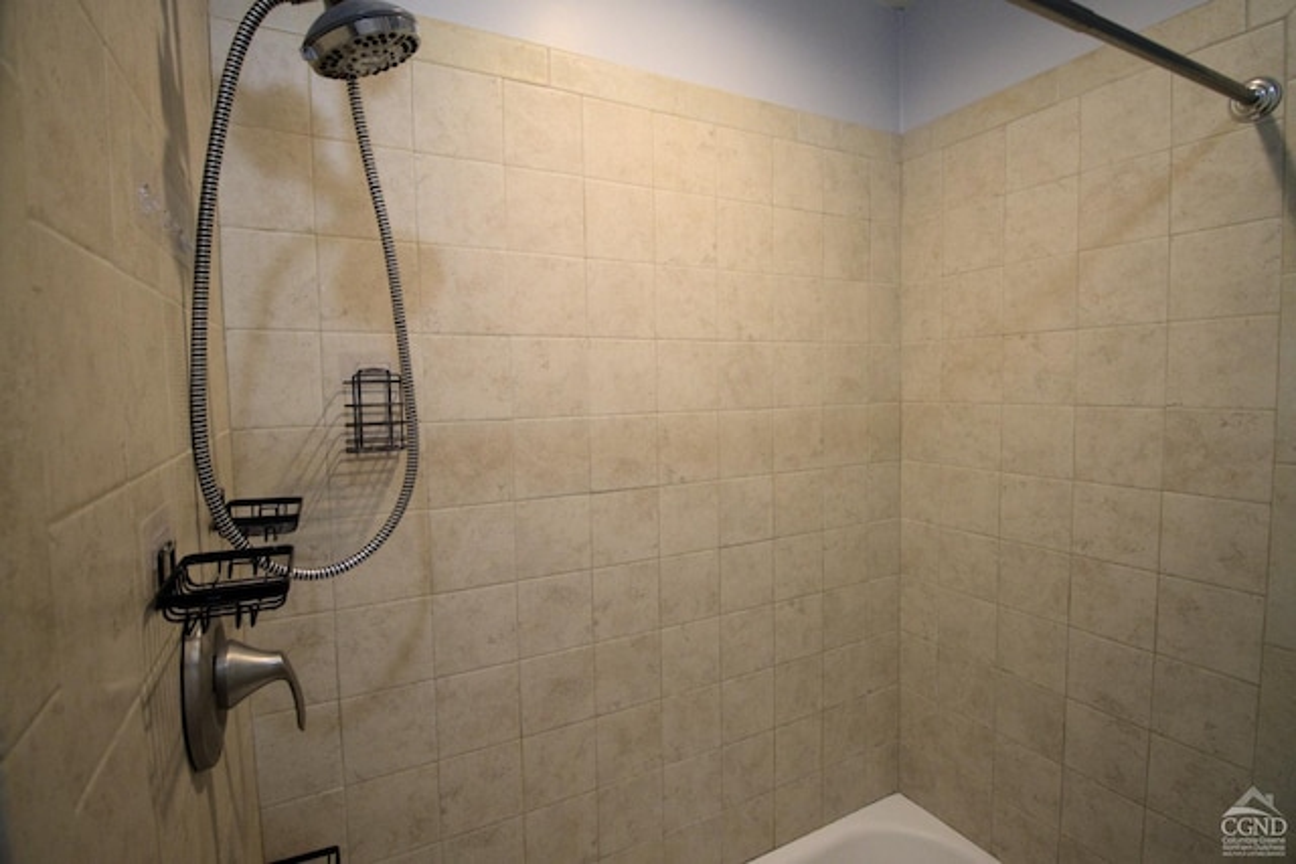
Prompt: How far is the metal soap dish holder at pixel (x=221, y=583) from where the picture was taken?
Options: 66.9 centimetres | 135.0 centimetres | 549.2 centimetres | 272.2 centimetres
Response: 66.9 centimetres

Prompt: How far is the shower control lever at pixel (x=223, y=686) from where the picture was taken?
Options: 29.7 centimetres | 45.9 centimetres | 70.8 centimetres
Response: 70.8 centimetres

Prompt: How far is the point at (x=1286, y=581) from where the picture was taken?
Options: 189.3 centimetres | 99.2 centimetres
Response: 99.2 centimetres

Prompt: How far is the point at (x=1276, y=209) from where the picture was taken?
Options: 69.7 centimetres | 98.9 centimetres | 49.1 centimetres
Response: 98.9 centimetres

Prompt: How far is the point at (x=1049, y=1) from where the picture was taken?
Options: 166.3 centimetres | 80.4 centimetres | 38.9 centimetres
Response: 80.4 centimetres

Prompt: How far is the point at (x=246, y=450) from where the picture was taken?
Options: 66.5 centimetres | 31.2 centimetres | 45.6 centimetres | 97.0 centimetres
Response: 97.0 centimetres

